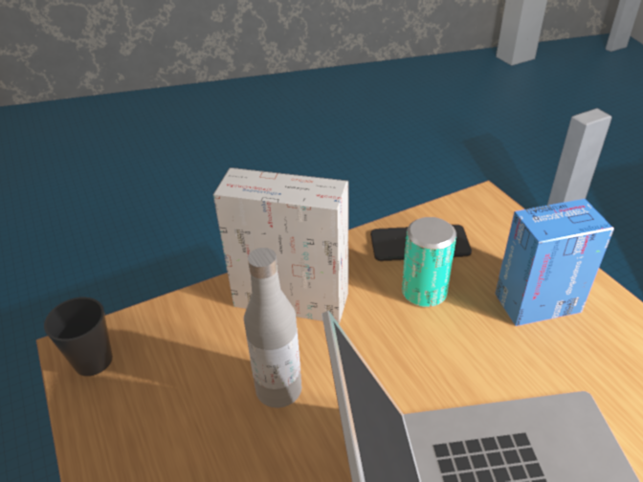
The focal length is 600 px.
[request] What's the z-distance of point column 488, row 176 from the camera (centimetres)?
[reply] ~261.1 centimeters
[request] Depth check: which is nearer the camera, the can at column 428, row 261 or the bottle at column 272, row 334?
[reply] The bottle
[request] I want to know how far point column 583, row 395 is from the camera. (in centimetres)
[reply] ~74.3 centimeters
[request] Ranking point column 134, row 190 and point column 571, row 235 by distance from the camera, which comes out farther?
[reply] Point column 134, row 190
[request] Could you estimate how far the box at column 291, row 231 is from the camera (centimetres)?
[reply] ~76.0 centimeters
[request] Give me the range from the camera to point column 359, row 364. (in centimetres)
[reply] ~61.6 centimeters
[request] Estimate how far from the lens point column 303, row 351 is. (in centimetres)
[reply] ~82.1 centimeters
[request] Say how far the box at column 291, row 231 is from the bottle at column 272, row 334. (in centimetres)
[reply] ~15.2 centimeters
